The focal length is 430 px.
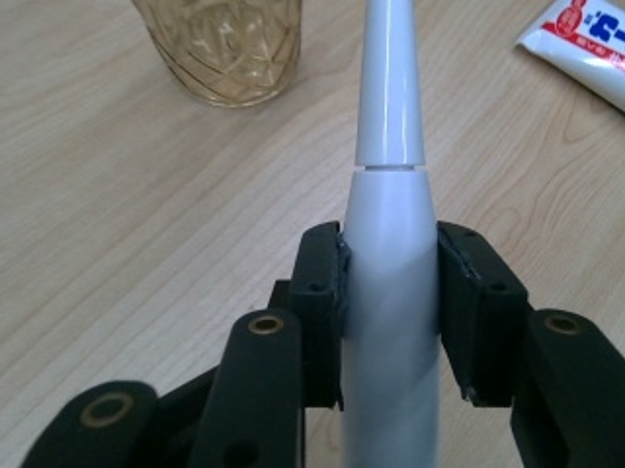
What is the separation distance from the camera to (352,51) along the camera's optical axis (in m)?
0.24

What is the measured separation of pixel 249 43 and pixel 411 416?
0.17 metres

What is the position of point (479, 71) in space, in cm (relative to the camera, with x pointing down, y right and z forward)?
(-9.3, 9.5, 23.4)

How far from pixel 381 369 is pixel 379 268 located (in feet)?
0.07

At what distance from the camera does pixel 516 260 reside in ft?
0.66

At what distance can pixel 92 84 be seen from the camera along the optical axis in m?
0.23

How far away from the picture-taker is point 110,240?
7.98 inches

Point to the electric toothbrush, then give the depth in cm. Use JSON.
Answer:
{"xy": [389, 242], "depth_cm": 8.5}

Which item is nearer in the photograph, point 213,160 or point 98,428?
point 98,428

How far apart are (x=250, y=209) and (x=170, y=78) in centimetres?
8.6

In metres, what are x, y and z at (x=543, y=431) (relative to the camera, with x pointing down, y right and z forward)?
(0.030, 0.036, 0.062)

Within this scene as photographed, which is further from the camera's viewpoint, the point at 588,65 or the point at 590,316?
the point at 588,65

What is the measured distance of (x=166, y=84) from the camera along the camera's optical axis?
22.8 cm

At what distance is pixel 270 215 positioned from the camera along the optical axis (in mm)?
207

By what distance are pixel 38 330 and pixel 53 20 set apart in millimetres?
166

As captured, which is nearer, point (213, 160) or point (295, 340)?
point (295, 340)

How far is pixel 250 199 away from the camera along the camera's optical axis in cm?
21.0

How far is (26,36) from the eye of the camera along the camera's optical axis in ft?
0.77
